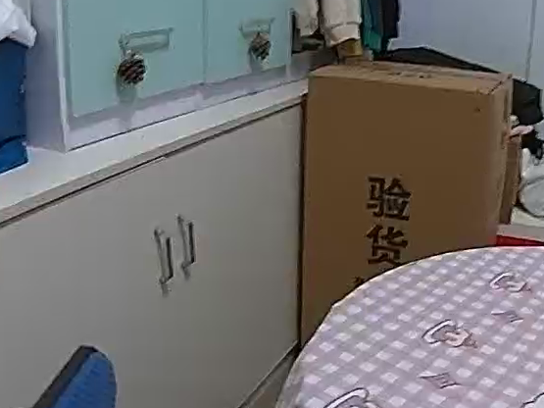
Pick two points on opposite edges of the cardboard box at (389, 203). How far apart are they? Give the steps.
True span ≈ 46.9 cm
Edges: (304, 200), (498, 208)
Span in the image = √((498 − 304)² + (208 − 200)²) = 194 px
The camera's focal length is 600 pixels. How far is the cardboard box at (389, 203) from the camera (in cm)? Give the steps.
Depth = focal length × true span ÷ span in the image = 600 × 46.9 ÷ 194 = 145.1 cm
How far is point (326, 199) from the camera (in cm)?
146.0
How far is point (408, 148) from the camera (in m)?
1.350
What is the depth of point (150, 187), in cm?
95.5
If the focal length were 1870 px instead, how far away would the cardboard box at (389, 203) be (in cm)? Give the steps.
Depth = focal length × true span ÷ span in the image = 1870 × 46.9 ÷ 194 = 452.1 cm
